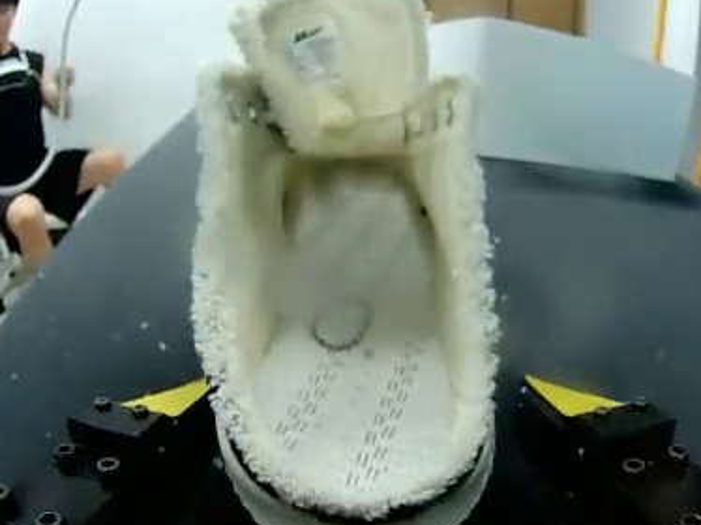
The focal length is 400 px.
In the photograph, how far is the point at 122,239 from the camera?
0.223m

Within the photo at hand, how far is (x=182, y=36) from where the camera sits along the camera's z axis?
1.318m

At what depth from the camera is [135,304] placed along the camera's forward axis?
0.559 ft

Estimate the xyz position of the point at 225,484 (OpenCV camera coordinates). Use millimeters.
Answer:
(-38, 66, 100)

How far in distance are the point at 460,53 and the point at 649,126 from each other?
24.1cm

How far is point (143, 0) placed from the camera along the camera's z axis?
1.208 metres

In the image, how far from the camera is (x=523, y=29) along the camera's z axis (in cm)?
30.1

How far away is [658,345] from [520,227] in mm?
125

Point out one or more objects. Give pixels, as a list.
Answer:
- shoe (347, 366)

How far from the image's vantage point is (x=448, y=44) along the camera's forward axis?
0.454 metres

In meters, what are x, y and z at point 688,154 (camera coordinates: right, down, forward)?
(1.778, -0.554, 1.470)

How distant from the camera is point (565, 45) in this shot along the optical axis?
0.305 meters

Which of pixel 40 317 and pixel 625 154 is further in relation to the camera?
pixel 625 154

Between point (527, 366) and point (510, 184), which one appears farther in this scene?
point (510, 184)

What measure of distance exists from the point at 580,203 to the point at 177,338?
308mm

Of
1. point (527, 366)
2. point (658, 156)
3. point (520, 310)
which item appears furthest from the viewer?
point (658, 156)

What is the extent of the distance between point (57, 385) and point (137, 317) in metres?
0.052

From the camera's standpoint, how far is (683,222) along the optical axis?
270 mm
